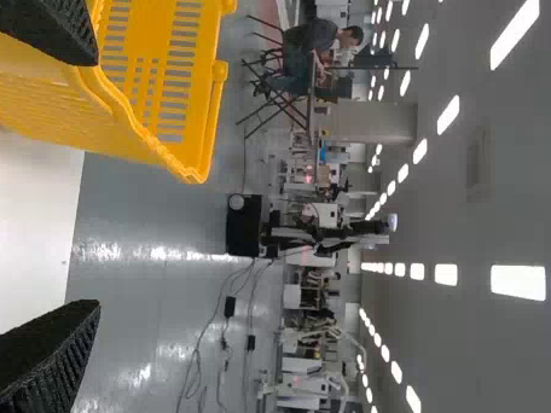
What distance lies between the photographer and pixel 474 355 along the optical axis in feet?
17.511

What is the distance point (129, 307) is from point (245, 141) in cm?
297.7

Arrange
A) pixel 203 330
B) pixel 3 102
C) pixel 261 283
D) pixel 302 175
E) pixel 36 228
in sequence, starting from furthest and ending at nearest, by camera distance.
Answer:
pixel 302 175, pixel 261 283, pixel 203 330, pixel 36 228, pixel 3 102

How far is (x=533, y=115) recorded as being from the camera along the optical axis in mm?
4035

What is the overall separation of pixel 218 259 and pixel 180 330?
102.1 cm

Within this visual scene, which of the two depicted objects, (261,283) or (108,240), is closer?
(108,240)

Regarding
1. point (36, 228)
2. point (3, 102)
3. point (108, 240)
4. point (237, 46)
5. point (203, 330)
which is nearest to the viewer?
point (3, 102)

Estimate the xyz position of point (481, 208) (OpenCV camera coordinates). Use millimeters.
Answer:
(2311, 20, 5282)

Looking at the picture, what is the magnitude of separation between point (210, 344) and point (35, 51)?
4.220m

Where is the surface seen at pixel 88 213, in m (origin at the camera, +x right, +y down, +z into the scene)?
(-0.792, 0.027, 2.044)

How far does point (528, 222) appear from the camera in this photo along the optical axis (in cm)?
406.6

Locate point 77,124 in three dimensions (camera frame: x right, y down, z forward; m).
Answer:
(-0.155, -0.064, 0.373)

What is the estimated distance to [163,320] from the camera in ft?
9.957

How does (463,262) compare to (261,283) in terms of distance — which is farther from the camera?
(261,283)

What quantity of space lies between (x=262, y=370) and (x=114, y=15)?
7.301 meters

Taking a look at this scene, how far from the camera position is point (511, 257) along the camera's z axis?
14.446 feet

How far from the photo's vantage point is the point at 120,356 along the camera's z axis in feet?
8.038

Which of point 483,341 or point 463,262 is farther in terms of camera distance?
point 463,262

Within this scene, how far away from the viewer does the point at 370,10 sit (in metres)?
10.321

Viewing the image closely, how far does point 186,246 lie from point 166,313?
0.520m

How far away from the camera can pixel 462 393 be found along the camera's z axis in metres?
5.663

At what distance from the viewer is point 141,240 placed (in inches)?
103.22

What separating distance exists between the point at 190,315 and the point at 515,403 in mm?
2972
